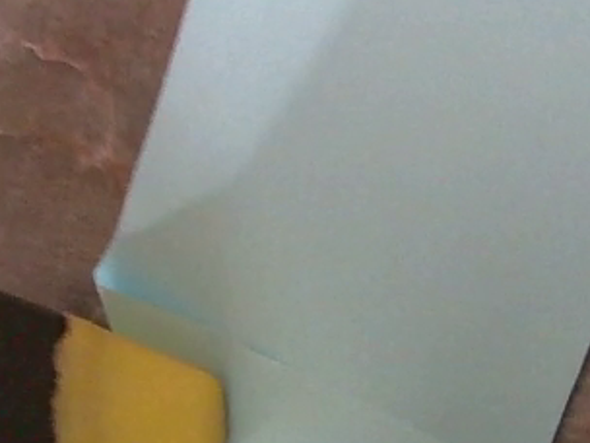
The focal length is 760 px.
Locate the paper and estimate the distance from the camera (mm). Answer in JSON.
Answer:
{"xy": [466, 121], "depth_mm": 119}

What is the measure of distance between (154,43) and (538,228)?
0.090 meters

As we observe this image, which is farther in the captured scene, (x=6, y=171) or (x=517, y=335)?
(x=6, y=171)

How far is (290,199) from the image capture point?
0.450ft

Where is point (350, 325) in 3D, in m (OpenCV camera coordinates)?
(0.009, 0.018, 0.128)

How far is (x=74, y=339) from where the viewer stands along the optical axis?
110mm

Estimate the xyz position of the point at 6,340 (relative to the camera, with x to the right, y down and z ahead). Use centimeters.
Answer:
(-3.9, 1.6, 10.6)

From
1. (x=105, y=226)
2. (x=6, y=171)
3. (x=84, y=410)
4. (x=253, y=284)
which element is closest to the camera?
(x=84, y=410)

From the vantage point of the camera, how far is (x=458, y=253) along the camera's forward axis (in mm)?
118

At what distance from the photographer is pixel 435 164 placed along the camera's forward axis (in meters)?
0.122

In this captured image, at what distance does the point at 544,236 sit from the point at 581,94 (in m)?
0.022

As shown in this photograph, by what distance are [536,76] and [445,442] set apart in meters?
0.058

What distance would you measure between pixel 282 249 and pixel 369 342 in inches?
0.95

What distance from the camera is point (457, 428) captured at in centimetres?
11.5

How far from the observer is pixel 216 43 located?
151 millimetres

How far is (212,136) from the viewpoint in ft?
0.489

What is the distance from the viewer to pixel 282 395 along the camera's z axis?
0.134 m

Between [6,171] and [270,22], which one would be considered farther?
[6,171]
